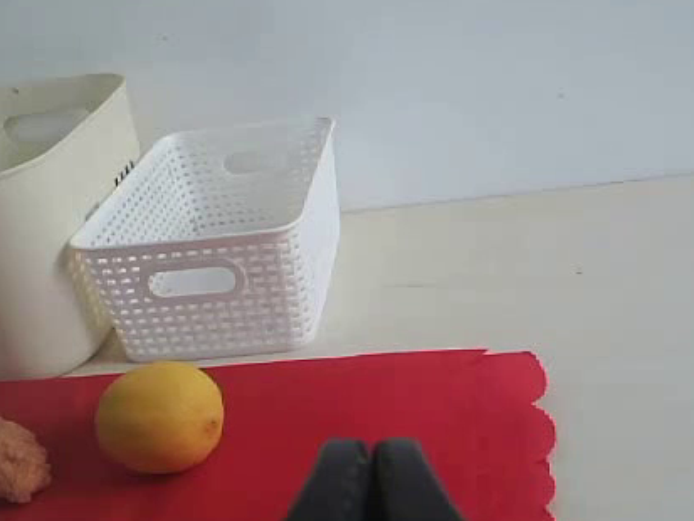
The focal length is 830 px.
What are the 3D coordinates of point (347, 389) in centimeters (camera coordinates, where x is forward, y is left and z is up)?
(46.6, 0.0, -7.3)

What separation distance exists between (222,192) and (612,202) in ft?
1.045

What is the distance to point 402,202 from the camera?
707mm

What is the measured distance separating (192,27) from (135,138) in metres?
0.098

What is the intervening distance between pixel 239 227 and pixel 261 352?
0.202 m

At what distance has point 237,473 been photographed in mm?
426

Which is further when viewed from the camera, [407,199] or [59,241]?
[407,199]

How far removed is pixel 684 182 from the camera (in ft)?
2.180

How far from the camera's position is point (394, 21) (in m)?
0.634

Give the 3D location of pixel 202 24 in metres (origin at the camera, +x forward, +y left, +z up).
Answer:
(0.651, 0.112, 0.184)

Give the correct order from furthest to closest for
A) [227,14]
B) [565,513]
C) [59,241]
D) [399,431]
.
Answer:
1. [227,14]
2. [59,241]
3. [399,431]
4. [565,513]

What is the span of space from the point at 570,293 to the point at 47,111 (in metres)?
0.447

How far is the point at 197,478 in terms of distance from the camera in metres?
0.426

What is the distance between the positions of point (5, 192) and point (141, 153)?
0.779 feet

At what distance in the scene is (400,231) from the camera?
662mm

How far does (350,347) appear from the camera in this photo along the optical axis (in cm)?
52.4

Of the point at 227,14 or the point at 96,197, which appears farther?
the point at 227,14

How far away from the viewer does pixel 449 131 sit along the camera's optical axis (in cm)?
67.3

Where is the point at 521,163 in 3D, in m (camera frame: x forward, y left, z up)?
(0.681, -0.144, 0.080)

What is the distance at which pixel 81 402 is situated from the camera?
493mm

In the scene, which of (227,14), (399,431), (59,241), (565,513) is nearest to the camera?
(565,513)

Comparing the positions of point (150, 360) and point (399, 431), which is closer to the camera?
point (399, 431)

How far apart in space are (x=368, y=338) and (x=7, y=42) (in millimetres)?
390
